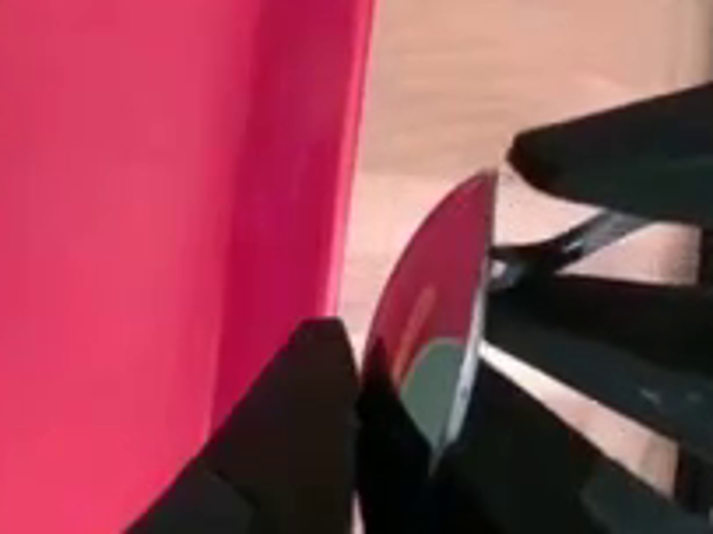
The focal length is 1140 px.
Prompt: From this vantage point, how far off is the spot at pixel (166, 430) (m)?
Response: 0.259

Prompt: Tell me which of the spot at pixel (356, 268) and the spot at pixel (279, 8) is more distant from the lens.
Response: spot at pixel (356, 268)

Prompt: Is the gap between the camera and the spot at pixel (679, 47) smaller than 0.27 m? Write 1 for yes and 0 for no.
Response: 0

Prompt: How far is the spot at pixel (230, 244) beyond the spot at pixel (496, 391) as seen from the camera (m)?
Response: 0.182

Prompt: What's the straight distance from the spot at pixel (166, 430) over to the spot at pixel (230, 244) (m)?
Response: 0.046

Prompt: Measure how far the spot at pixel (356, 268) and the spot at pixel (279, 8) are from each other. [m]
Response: 0.082

